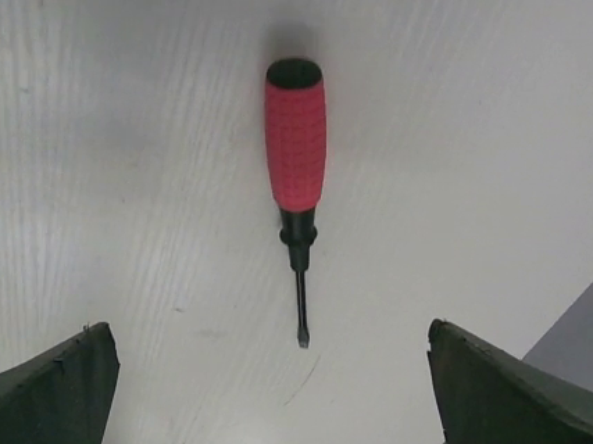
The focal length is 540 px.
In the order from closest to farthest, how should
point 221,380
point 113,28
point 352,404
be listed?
point 113,28 → point 221,380 → point 352,404

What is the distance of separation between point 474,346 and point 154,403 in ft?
0.760

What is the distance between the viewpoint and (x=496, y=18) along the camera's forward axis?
0.654 ft

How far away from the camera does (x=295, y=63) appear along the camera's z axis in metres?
0.187

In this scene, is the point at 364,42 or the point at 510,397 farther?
the point at 364,42

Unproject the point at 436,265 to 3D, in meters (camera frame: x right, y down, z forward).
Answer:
(0.070, 0.022, 0.273)

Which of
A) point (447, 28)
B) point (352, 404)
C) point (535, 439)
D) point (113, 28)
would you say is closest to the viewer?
point (535, 439)

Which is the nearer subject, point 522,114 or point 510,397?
point 510,397

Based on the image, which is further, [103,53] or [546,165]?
[546,165]

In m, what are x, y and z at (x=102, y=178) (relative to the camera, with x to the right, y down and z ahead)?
(-0.075, -0.017, 0.208)

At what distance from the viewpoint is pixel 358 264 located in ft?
0.861

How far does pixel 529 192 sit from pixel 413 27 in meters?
0.104

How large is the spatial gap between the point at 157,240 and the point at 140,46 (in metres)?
0.083

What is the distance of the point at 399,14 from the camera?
0.630ft

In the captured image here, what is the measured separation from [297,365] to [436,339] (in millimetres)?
172

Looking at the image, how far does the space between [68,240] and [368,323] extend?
0.158 metres

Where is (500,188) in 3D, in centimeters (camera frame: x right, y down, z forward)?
(9.2, -1.5, 24.9)

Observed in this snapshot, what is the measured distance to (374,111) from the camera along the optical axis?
0.700 ft

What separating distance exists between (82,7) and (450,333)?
14.6cm

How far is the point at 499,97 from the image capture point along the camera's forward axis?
22.0 cm

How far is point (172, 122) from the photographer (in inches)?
7.91

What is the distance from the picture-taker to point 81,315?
0.819 ft

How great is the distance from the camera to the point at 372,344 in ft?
0.998
